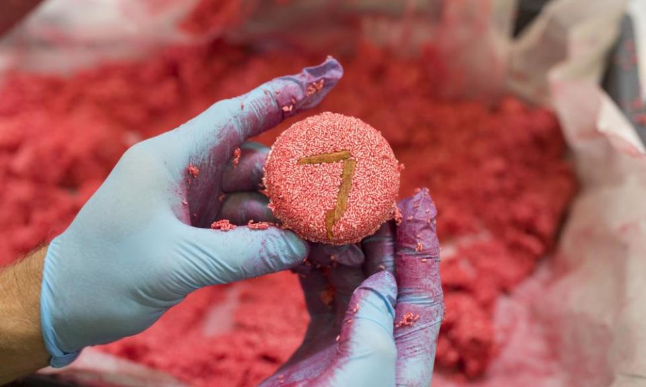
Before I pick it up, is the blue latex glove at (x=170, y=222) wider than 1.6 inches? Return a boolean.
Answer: True
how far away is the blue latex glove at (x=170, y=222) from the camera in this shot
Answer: It's about 14.5 inches away.
